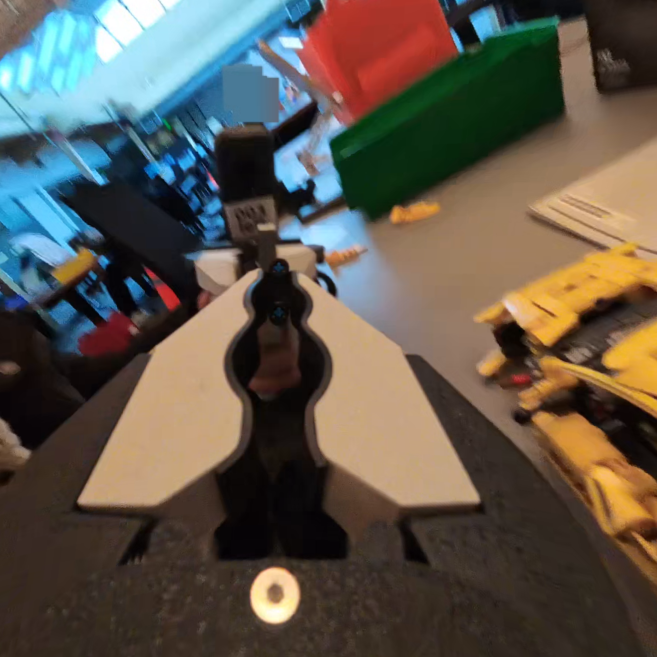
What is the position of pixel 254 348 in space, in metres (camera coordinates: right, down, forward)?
(-0.021, 0.005, 0.107)

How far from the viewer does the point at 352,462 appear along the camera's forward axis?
0.235 ft

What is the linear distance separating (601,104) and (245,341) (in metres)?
0.58

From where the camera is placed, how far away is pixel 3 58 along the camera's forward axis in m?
3.80

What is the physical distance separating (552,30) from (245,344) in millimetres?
576

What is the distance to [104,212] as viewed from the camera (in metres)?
1.06

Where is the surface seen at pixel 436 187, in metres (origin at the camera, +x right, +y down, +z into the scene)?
(0.139, -0.190, 0.558)

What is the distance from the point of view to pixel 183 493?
0.209 feet

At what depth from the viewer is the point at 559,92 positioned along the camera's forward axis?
51.2 cm

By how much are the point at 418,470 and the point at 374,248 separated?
1.504 feet

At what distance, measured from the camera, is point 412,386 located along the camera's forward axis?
0.09 m

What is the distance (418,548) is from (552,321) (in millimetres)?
194

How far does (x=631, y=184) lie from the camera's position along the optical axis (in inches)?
13.67

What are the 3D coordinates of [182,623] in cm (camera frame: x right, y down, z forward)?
(-1.7, 3.5, 4.6)

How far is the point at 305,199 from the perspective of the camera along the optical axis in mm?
794

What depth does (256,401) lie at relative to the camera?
0.33 m
